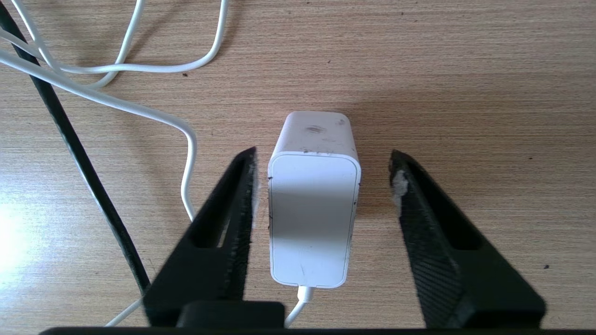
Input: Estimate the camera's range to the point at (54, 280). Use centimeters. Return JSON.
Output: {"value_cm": 17.0}
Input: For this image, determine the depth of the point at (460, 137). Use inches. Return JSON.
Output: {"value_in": 5.8}
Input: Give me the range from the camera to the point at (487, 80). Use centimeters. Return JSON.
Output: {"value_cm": 14.4}
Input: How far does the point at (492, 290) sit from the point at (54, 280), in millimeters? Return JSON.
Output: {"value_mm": 211}
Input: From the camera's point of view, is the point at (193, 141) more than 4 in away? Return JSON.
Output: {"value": true}
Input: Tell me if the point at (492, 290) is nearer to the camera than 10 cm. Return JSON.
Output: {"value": true}
